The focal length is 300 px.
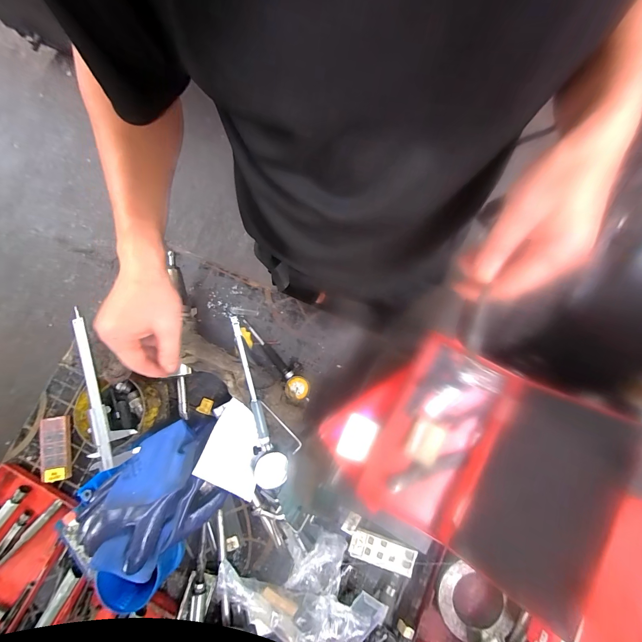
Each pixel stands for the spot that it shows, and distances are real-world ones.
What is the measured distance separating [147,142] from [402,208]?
0.900ft

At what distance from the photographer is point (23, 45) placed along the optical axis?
132.8 centimetres

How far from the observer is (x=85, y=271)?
51.20 inches

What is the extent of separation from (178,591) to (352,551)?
27.0 centimetres

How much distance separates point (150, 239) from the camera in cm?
32.2

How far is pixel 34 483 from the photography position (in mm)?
474

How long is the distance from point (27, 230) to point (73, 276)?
10.07 inches

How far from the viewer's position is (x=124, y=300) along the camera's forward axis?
0.32 meters

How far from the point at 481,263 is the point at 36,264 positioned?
5.387 feet

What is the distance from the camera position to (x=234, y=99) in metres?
0.20

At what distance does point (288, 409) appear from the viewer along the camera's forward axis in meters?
0.48

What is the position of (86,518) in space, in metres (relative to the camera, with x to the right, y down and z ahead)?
(-0.332, 0.280, 0.427)

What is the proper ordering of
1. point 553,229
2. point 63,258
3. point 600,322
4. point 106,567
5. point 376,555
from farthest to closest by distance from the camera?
point 63,258, point 600,322, point 376,555, point 106,567, point 553,229

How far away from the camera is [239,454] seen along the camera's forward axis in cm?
47.2

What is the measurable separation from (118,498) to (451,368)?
1.601 ft

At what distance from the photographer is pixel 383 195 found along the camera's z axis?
0.876 ft

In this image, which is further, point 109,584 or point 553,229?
point 109,584

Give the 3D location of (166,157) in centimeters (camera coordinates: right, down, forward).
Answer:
(-17.7, -18.8, 34.6)

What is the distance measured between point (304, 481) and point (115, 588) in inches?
11.28

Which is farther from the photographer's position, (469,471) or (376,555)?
(376,555)

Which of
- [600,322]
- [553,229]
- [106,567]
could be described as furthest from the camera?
[600,322]

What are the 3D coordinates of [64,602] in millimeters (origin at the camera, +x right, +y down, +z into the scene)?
(-370, 407, 435)

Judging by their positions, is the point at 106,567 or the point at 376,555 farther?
the point at 376,555
